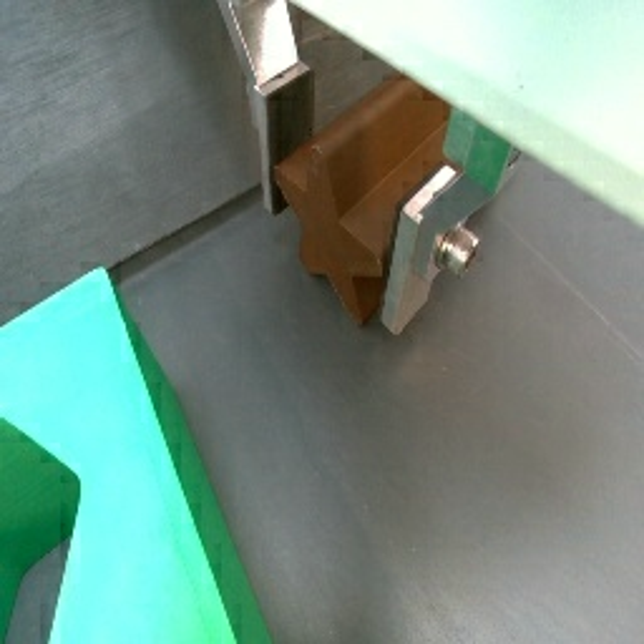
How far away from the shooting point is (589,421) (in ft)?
0.417

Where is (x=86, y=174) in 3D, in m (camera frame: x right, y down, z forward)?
(-0.092, -0.046, 0.158)

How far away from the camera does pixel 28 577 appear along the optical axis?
0.119 metres

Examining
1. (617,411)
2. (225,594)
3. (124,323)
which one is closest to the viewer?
(225,594)

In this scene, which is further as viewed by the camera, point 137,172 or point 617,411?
point 137,172

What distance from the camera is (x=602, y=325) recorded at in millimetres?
143

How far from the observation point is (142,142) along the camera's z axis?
0.164 m

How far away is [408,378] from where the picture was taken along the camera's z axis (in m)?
0.139

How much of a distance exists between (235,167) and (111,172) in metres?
0.051

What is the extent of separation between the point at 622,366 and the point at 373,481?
92 millimetres

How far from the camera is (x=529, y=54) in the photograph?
60 mm

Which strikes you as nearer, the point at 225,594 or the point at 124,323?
the point at 225,594

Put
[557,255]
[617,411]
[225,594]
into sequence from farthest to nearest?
[557,255] > [617,411] > [225,594]

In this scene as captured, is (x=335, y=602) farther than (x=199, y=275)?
No

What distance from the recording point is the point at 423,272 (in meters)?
0.119

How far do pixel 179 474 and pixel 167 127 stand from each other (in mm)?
125

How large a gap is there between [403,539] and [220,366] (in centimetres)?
7.8

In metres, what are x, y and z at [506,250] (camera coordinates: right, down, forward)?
(0.080, -0.023, 0.162)

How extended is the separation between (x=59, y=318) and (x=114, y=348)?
0.019m

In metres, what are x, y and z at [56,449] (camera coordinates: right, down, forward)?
(-0.054, 0.020, 0.082)

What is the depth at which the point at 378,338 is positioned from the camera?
148mm

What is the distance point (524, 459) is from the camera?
124 mm

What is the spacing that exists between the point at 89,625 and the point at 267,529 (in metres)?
0.059
